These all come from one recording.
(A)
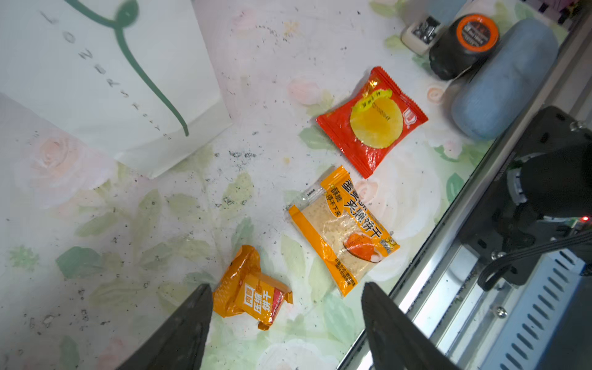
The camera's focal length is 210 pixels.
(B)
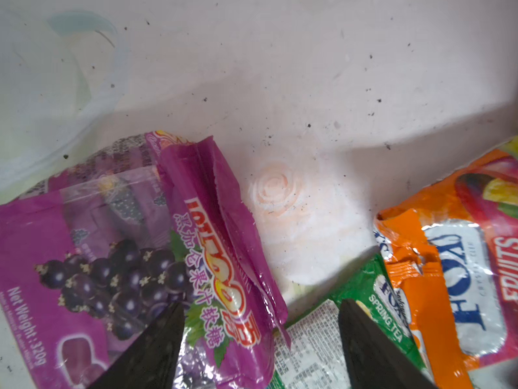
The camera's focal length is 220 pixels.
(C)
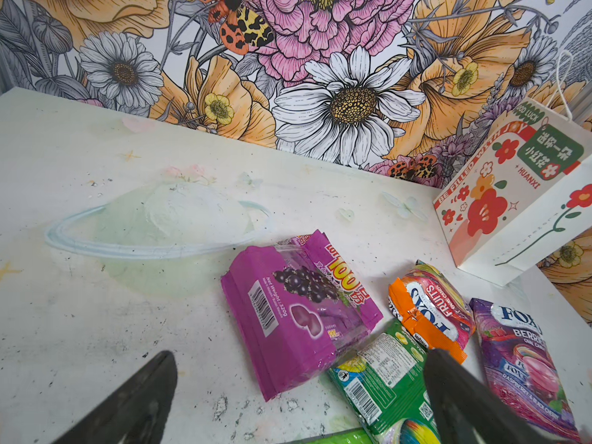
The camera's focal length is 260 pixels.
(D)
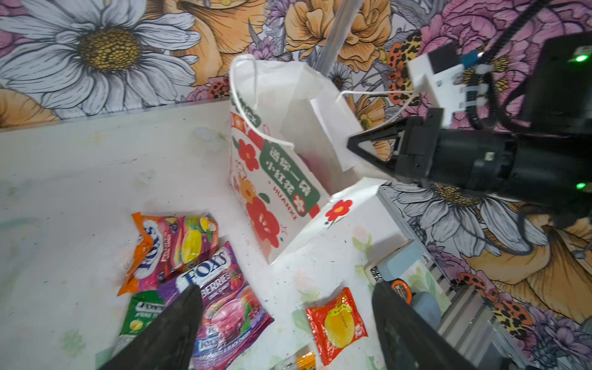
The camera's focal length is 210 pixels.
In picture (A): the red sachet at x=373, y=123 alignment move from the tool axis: right by 9.9 cm, up by 3.4 cm
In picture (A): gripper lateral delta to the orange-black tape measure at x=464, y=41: right by 20.5 cm
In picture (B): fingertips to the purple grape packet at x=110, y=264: 8.8 cm
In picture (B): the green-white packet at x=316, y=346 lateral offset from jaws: right by 3.9 cm
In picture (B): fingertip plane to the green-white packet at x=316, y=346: 3.0 cm
